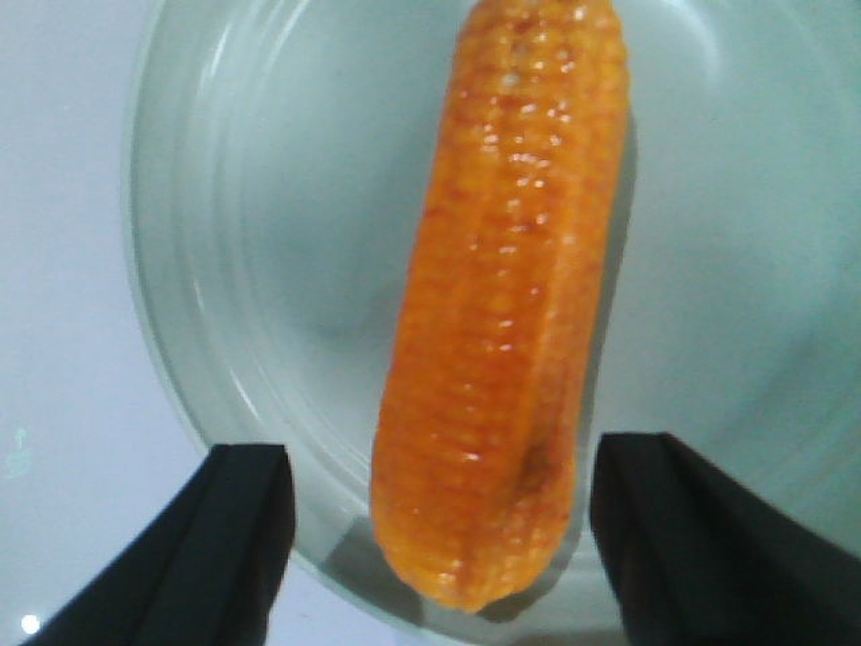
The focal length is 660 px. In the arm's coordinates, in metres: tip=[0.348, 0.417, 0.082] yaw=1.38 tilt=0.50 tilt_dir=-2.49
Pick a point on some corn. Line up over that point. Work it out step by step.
Corn: pixel (479, 411)
Where the gripper would land: (462, 473)
Gap right in the image ≈ 0.003 m
Gap up in the image ≈ 0.012 m
Image right, in the arm's axes = (cos(yaw), sin(yaw)) = (cos(1.38), sin(1.38)) = (0.190, 0.982)
Image up, in the arm's axes = (-sin(yaw), cos(yaw)) = (-0.982, 0.190)
Move = gap right × image right + gap up × image up = 0.003 × (0.190, 0.982) + 0.012 × (-0.982, 0.190) = (-0.011, 0.005) m
Target = tip + move = (0.348, 0.417) + (-0.011, 0.005) = (0.337, 0.422) m
Length of the move = √((-0.011)² + 0.005²) = 0.012 m
Already lined up (within 0.02 m)? 0.012 < 0.02, so yes
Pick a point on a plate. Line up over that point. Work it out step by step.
Plate: pixel (288, 113)
Where the gripper would land: (462, 473)
Gap right in the image ≈ -0.056 m
Gap up in the image ≈ 0.081 m
Image right, in the arm's axes = (cos(yaw), sin(yaw)) = (cos(1.38), sin(1.38)) = (0.190, 0.982)
Image up, in the arm's axes = (-sin(yaw), cos(yaw)) = (-0.982, 0.190)
Move = gap right × image right + gap up × image up = -0.056 × (0.190, 0.982) + 0.081 × (-0.982, 0.190) = (-0.090, -0.040) m
Target = tip + move = (0.348, 0.417) + (-0.090, -0.040) = (0.258, 0.377) m
Length of the move = √((-0.090)² + (-0.040)²) = 0.098 m
Already lined up (within 0.02 m)? 0.098 ≥ 0.02, so no
